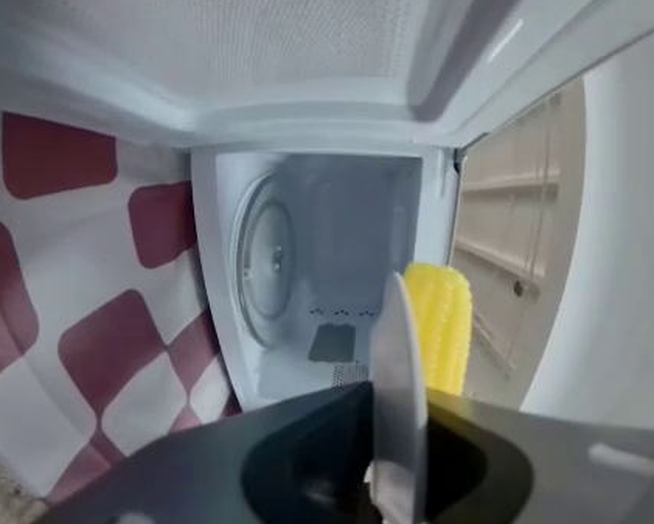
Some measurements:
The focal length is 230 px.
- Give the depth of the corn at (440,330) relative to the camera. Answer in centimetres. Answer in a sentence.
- The camera is separated from the corn at (440,330) by 10.7 cm.
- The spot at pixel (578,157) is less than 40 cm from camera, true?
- no
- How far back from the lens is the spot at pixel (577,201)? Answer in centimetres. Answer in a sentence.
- The spot at pixel (577,201) appears at a camera distance of 83.7 cm.
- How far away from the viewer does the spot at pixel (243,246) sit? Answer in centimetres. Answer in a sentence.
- From the look of it, the spot at pixel (243,246) is 25.7 cm from the camera.
